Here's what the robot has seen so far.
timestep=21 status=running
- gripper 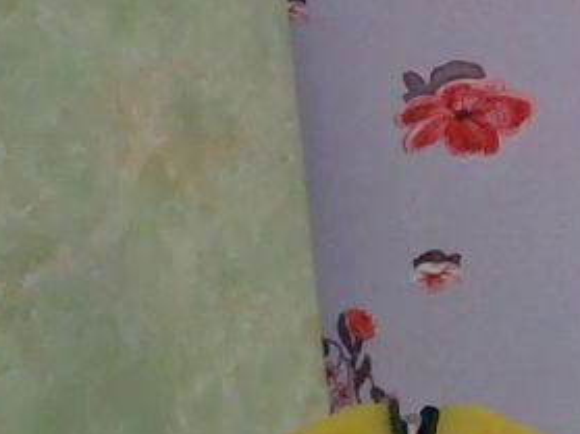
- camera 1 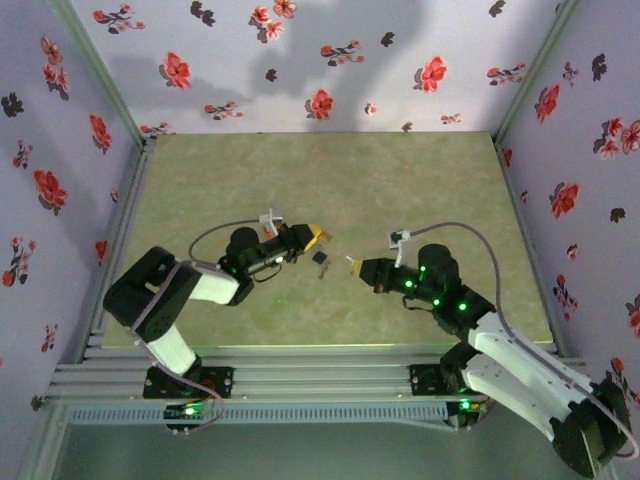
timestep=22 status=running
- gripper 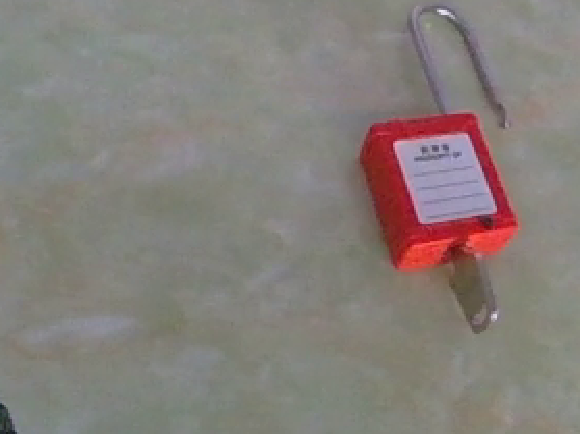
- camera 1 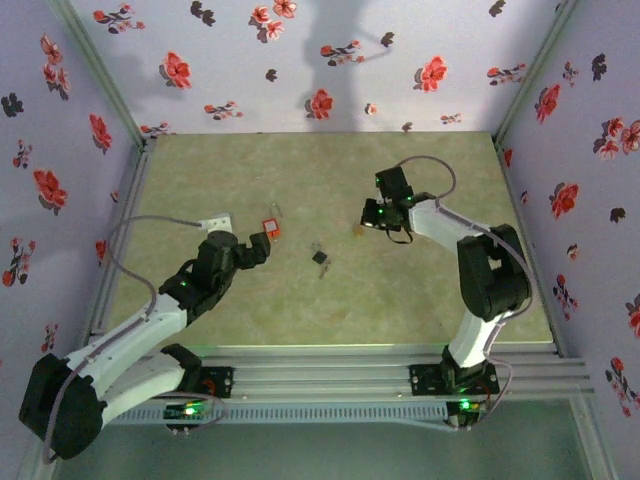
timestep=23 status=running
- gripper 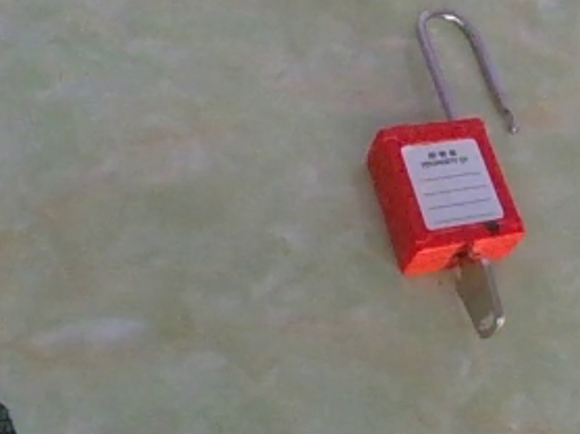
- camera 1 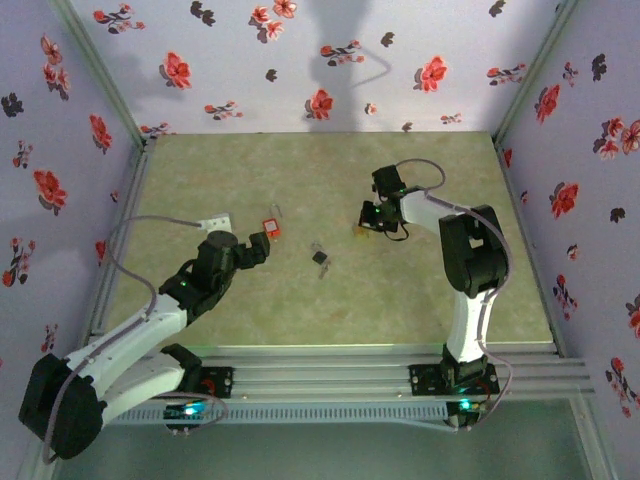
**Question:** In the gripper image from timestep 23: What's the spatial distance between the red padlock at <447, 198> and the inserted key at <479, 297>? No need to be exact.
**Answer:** approximately 3 cm

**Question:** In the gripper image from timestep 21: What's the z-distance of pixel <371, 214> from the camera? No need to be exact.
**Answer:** approximately 72 cm

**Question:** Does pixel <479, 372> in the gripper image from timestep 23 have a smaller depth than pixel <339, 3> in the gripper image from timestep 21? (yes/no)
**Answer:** yes

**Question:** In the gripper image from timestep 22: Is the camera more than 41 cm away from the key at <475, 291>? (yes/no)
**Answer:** no

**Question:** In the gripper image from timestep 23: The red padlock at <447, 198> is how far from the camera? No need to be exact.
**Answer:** approximately 26 cm

